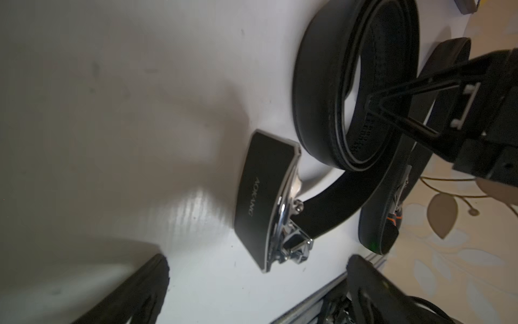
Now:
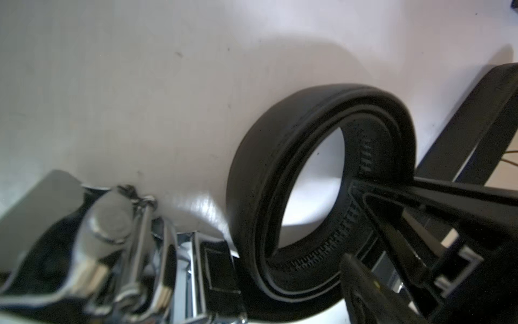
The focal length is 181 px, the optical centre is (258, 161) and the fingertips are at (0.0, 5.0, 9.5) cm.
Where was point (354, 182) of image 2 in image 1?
[370, 96]
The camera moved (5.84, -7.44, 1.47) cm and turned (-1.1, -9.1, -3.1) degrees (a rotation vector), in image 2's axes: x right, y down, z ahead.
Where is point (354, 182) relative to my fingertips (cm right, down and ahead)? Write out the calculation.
In image 1: (370, 96)
Lens distortion: small
With the camera's turn undone = (370, 96) rotated by (1.1, 9.1, 3.1) degrees = (420, 91)
Shift in y = 91 - 182 = -91 px
Pixels from centre = 91 - 161 = -70 px
Depth = (focal length * move down - pixels from centre * move ahead) / shift = (181 * (-7.44) - (-70) * 1.47) / (-91) = (-1346.64 - (-102.9)) / (-91) = -1243.74 / (-91) = 13.7 cm
Right of the camera = (x - centre x) * depth / focal length = (354 - 258) * 13.7 / 181 = 7.3 cm
Down from the camera = (y - centre y) * depth / focal length = (182 - 161) * 13.7 / 181 = 1.6 cm
Offset = (right, down, depth) - fingertips = (7.3, 1.6, 13.7) - (0.0, 5.0, 9.5) = (7.3, -3.4, 4.2) cm
Is that point where the fingertips would close? no
